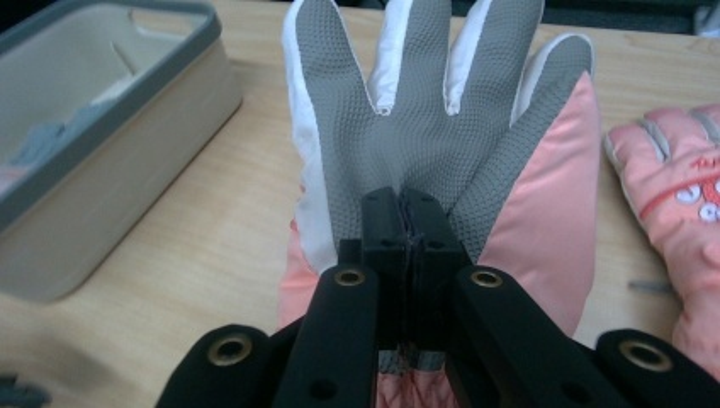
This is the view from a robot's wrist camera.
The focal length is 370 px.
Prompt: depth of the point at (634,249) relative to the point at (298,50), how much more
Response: 8.0cm

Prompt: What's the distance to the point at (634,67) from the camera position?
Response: 33.4cm

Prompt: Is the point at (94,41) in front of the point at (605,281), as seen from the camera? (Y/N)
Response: N

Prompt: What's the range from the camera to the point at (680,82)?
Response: 31.6cm

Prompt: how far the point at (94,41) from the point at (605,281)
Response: 51.0cm

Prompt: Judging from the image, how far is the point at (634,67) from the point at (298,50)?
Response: 33.6cm

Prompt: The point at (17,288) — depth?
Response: 23.5cm

